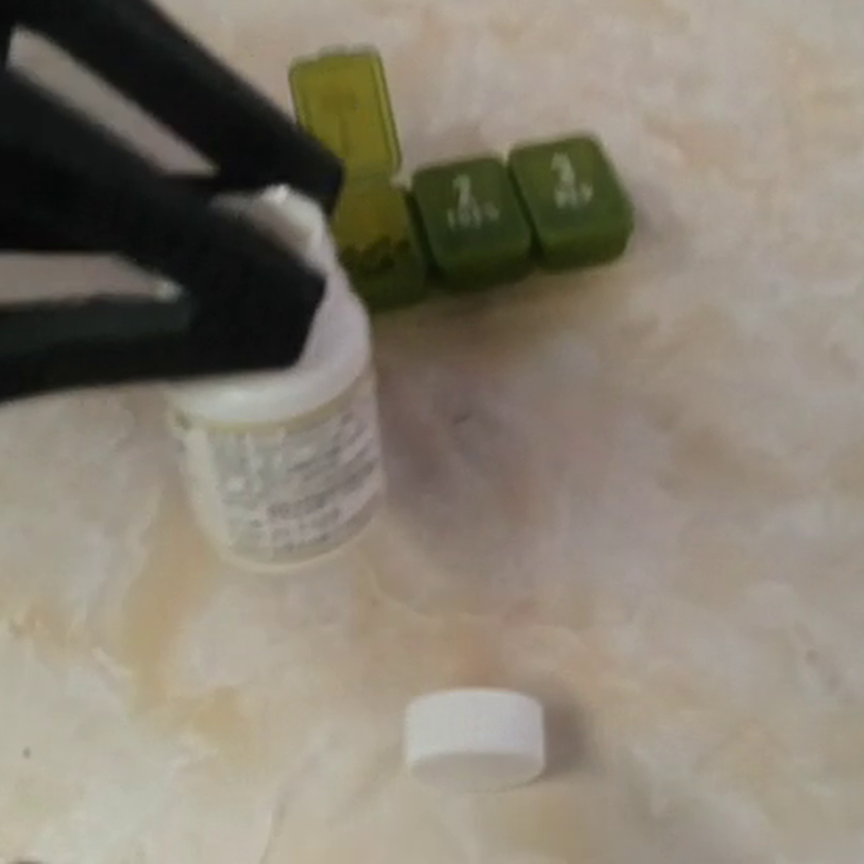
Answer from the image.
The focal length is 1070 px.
If I'm facing the camera, should I look to my right or left of the white cap at (474, 738) to find the uncapped white bottle at (280, 444)?
A. left B. right
B. right
Suppose I flip the picture like a mirror. Where does the white cap at (474, 738) land relative to the uncapped white bottle at (280, 444): right or left?
A. right B. left
B. left
